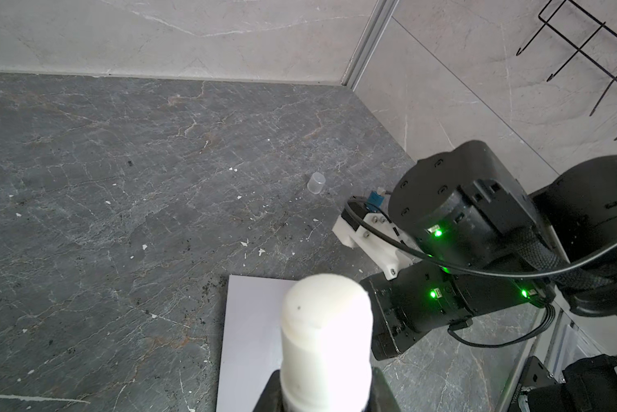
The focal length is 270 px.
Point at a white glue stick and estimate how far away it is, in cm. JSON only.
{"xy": [326, 313], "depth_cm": 6.2}
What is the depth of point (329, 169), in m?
0.54
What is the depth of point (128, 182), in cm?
34.6
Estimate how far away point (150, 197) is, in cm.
34.6
